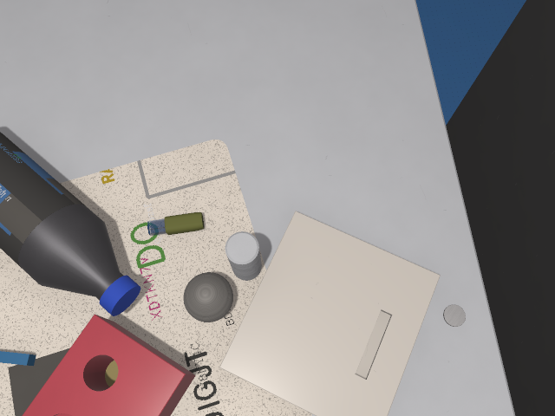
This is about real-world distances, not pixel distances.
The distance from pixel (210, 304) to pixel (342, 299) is 10.8 centimetres.
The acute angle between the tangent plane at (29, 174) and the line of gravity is 45°.
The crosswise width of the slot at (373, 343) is 1.0 centimetres.
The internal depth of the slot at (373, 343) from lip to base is 0.5 centimetres.
